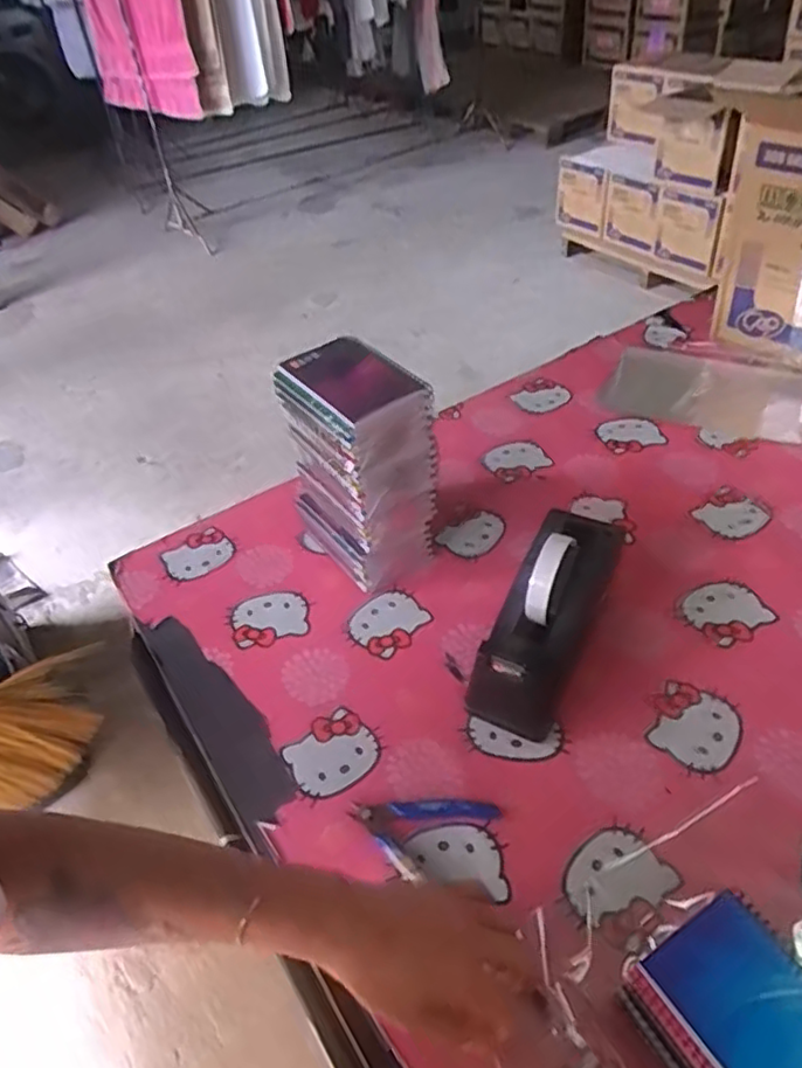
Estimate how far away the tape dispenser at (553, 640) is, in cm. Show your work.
Endpoints: (584, 517), (501, 729)
Real span ≈ 20.6 cm
Apparent span = √((584 − 501)² + (729 − 517)²) = 228 px
Focal length ≈ 730 px
Distance from the camera = focal length × real span / apparent span = 730 × 20.6 / 228 = 66.0 cm
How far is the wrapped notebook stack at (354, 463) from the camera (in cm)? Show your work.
Endpoints: (343, 336), (391, 585)
Real span ≈ 25.6 cm
Apparent span = √((391 − 343)² + (585 − 336)²) = 254 px
Distance from the camera = focal length × real span / apparent span = 730 × 25.6 / 254 = 73.6 cm
